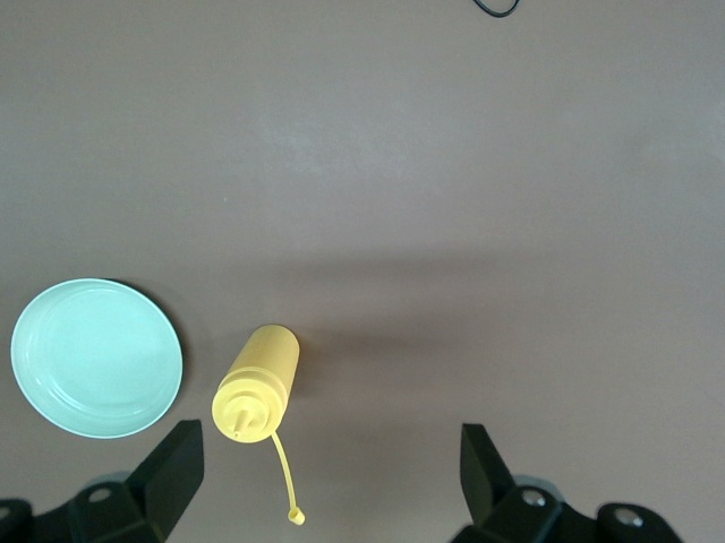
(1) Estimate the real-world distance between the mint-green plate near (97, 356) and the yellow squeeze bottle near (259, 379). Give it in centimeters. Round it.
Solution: 28cm.
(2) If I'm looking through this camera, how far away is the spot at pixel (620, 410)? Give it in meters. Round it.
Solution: 0.57m.
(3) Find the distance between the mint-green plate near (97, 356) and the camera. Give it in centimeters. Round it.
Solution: 53cm.
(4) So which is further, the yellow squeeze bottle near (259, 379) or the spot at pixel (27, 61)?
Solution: The spot at pixel (27, 61).
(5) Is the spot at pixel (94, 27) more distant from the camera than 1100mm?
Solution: No.
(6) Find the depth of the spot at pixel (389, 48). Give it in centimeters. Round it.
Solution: 48cm.
